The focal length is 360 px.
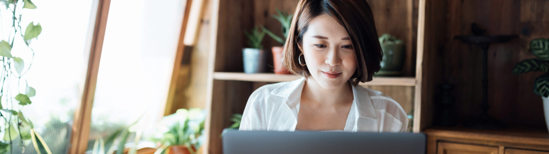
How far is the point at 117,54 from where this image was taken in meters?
2.15

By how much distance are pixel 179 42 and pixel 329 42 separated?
5.56 feet

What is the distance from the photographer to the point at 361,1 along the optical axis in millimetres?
1020

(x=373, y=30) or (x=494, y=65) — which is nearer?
(x=373, y=30)

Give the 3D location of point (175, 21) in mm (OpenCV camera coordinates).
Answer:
(-684, -385, 2471)

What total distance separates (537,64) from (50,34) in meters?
2.27

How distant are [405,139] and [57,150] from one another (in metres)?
2.01

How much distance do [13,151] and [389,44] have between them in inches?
75.3

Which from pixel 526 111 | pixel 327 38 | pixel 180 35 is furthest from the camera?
pixel 180 35

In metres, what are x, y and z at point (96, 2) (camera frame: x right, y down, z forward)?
(-0.94, -0.40, 1.89)

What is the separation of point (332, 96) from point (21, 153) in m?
1.66

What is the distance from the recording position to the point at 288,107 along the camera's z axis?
3.88ft

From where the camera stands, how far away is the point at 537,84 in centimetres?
155

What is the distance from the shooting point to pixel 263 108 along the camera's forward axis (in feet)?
4.06

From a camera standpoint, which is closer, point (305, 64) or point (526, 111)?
point (305, 64)

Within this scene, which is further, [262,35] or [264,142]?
[262,35]

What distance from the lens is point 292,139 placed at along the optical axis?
0.67 metres

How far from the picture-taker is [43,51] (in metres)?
1.78

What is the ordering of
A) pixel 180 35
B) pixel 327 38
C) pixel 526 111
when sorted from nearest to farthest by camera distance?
pixel 327 38 < pixel 526 111 < pixel 180 35

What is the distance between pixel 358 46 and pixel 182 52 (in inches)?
70.4

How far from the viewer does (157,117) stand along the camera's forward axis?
2570 millimetres

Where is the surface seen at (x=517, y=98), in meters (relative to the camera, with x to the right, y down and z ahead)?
(1.21, 0.11, 1.77)

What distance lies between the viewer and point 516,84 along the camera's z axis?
177 centimetres
